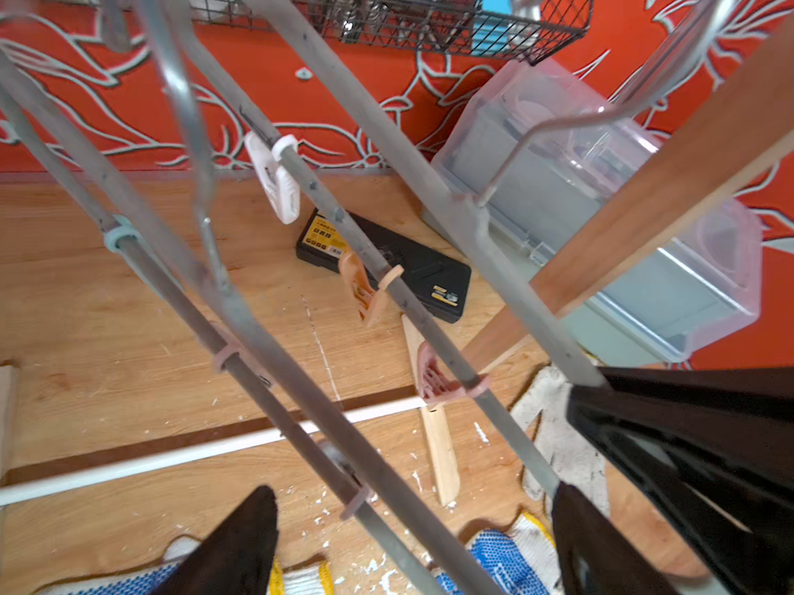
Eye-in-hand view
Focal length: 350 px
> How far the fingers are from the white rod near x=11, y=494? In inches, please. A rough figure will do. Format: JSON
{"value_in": 16}
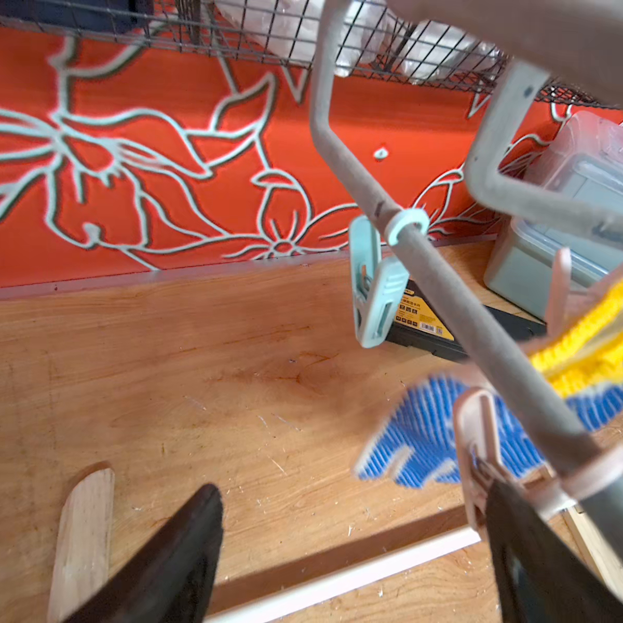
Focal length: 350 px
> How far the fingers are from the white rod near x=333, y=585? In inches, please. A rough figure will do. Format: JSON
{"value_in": 9}
